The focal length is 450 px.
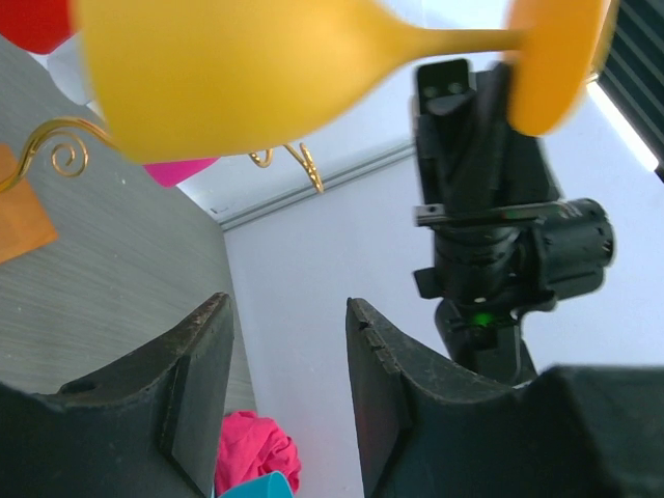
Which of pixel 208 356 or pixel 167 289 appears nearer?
pixel 208 356

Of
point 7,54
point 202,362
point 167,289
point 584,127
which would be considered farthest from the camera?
point 584,127

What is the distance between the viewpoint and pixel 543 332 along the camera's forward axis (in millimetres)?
866

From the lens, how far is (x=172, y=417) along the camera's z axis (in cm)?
7.4

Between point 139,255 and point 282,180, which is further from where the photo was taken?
point 282,180

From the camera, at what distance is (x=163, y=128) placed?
0.151 m

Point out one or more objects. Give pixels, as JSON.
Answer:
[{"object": "yellow glass", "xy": [241, 73]}]

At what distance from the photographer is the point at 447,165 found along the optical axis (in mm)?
261

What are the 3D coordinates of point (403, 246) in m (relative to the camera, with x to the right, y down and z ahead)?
(0.155, -0.006, 1.011)

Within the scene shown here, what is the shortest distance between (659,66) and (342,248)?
2185mm

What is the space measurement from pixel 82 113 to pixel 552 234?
2.265ft

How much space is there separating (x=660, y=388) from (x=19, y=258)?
556 mm

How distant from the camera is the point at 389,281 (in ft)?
3.241

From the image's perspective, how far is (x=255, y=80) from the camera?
0.146m

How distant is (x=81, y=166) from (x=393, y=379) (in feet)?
2.230

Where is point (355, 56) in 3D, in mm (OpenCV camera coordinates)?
(8, -68, 159)

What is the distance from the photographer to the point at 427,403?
0.200ft

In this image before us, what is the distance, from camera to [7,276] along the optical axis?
0.435 m
